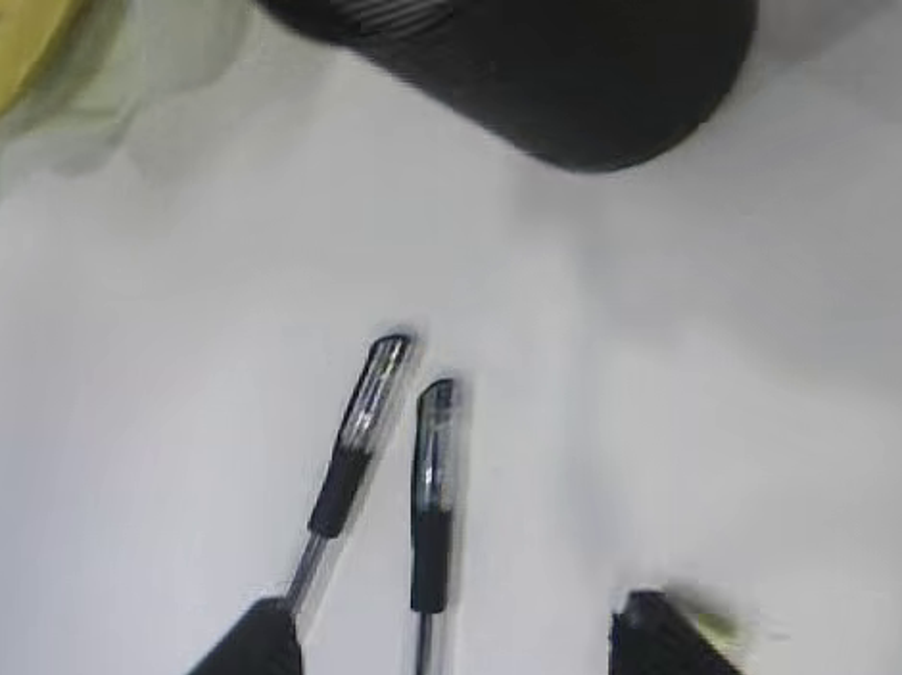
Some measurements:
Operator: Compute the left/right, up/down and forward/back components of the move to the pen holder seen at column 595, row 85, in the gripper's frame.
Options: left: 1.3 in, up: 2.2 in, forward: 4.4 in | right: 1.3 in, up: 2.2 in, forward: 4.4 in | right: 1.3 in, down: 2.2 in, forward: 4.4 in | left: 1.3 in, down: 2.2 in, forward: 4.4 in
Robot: right: 1.3 in, up: 2.2 in, forward: 4.4 in
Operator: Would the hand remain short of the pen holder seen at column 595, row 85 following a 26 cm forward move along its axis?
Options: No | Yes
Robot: No
